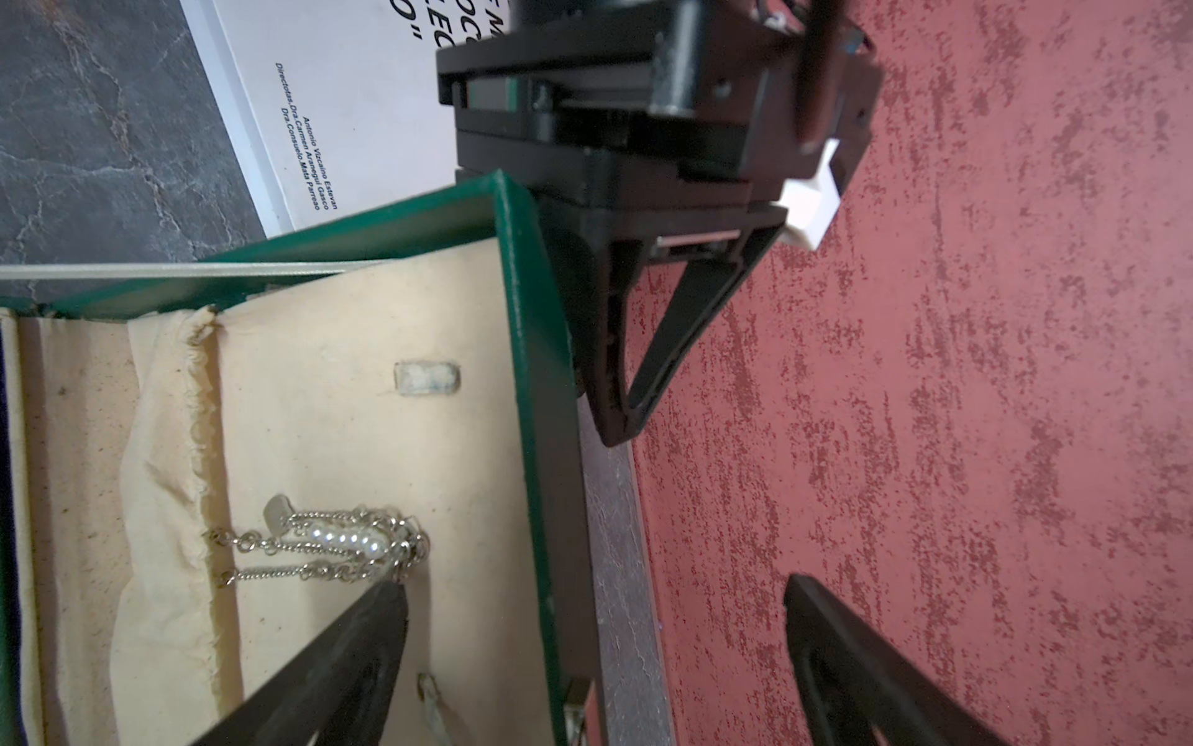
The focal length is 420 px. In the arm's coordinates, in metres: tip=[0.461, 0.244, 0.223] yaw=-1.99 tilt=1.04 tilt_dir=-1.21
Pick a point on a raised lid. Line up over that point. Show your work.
Raised lid: at (517, 290)
Going straight down, the gripper lands at: (578, 598)
Offset right in the image ≈ -0.028 m
Offset up in the image ≈ 0.061 m
Image right, in the arm's axes = (cos(yaw), sin(yaw)) = (cos(-1.99), sin(-1.99)) = (-0.407, -0.913)
Image up, in the arm's axes = (-sin(yaw), cos(yaw)) = (0.913, -0.407)
Move = offset right × image right + offset up × image up = -0.028 × (-0.407, -0.913) + 0.061 × (0.913, -0.407) = (0.067, 0.001) m
Target = tip + move = (0.461, 0.244) + (0.067, 0.001) = (0.528, 0.245) m
Distance to move = √(0.067² + 0.001²) = 0.067 m
Lined up already (within 0.02 m)? 0.067 ≥ 0.02, so no
